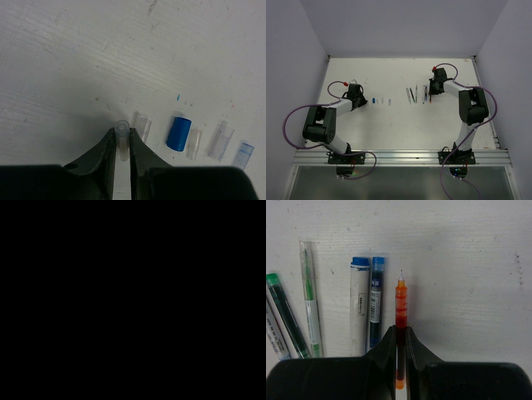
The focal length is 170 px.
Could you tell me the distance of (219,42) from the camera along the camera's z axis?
168mm

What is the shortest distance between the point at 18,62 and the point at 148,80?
101mm

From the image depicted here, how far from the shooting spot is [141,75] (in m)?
0.15

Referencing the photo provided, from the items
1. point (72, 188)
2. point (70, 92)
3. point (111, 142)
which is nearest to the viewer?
point (72, 188)

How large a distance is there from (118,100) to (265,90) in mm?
178

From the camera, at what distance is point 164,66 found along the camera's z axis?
6.09 inches

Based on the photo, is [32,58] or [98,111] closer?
[32,58]

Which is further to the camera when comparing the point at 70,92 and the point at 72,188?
the point at 70,92

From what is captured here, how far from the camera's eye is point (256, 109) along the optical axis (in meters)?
0.20

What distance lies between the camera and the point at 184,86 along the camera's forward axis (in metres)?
0.17

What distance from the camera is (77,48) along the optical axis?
0.13 metres

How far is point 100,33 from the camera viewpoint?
0.13m

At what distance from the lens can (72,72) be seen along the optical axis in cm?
13.2

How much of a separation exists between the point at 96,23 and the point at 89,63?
31mm

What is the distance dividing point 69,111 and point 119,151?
56 mm

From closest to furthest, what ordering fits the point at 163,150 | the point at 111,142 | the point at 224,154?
the point at 111,142
the point at 163,150
the point at 224,154

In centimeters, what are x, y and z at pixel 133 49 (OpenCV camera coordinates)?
(0.0, -4.2, 14.3)

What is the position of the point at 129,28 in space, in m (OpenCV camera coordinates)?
(-0.003, -0.059, 0.139)

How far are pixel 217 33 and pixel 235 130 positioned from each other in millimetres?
112

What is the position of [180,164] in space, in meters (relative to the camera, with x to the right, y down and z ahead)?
(0.051, 0.069, 0.180)

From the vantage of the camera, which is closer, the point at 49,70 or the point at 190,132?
the point at 49,70

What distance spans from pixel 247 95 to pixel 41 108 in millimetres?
211

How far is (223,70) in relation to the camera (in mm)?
175
